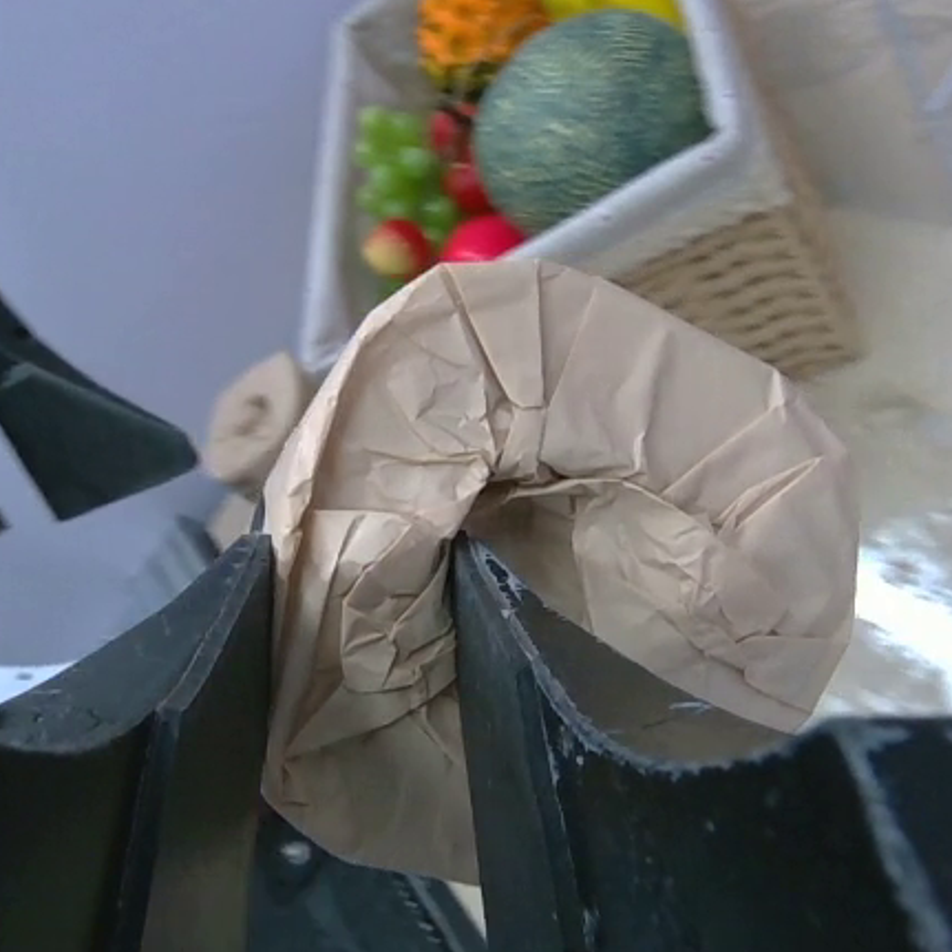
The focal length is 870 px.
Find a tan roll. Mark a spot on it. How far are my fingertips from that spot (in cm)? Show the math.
Where the fingertips would meet: pixel (365, 551), depth ≈ 14.9 cm
Tan roll: pixel (259, 409), depth ≈ 64.1 cm
Ahead = object depth − fingertip depth = 64.1 − 14.9 = 49.2 cm
Right of the fingertips ≈ -8.2 cm
Down from the fingertips ≈ -4.5 cm
Straight-line distance = √(ahead² + right² + down²) = √(49.2² + (-8.2)² + (-4.5)²) = 50.1 cm
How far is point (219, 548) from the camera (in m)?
0.807
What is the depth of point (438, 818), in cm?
14.1
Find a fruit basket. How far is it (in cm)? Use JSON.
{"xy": [716, 235], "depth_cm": 38.9}
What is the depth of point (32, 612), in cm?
80.9
